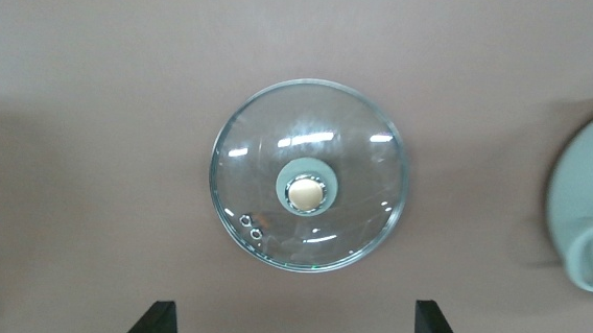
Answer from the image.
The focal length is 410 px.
[request] Does the lid located at (309,163) surpass 0.5m in width? Reply YES or NO.
[reply] NO
[request] Estimate the camera's range to the lid located at (309,163). (Unit: m)
[reply] about 0.477m
